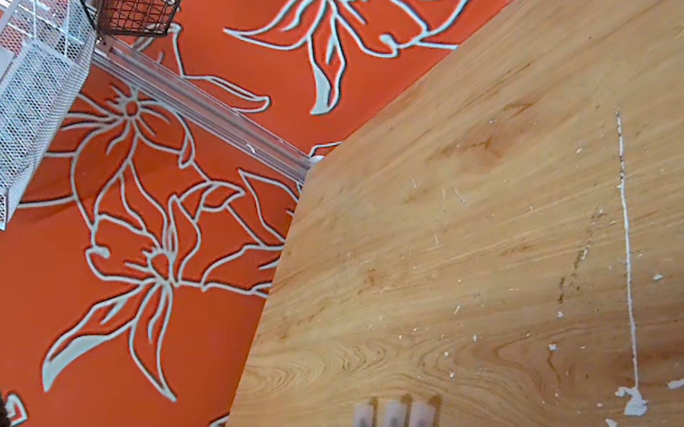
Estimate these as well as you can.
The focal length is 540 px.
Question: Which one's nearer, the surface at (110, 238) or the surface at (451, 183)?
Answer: The surface at (451, 183).

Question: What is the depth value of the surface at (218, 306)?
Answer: 78.7 cm.

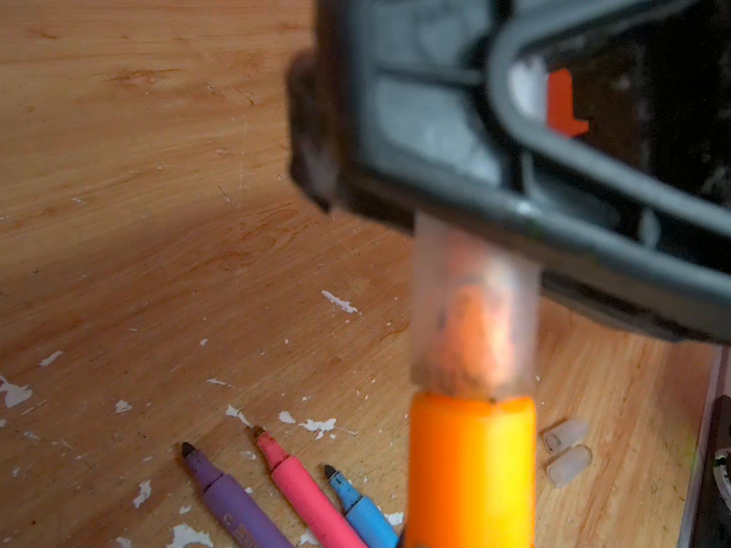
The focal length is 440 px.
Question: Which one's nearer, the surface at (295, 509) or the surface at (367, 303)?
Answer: The surface at (295, 509).

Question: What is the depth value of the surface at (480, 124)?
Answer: 3.9 cm.

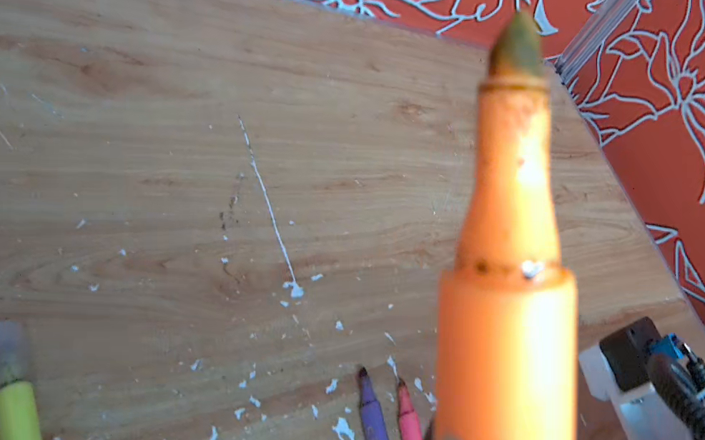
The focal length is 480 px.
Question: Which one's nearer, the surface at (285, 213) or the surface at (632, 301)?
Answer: The surface at (285, 213).

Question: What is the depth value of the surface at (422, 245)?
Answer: 49.8 cm.

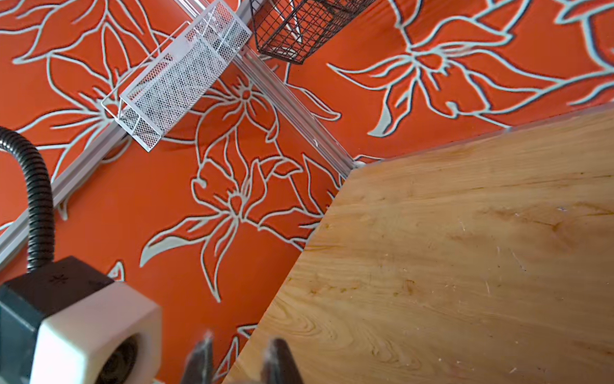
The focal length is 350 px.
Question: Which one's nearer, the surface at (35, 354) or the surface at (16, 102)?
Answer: The surface at (35, 354).

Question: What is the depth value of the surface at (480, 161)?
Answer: 54.0 cm.

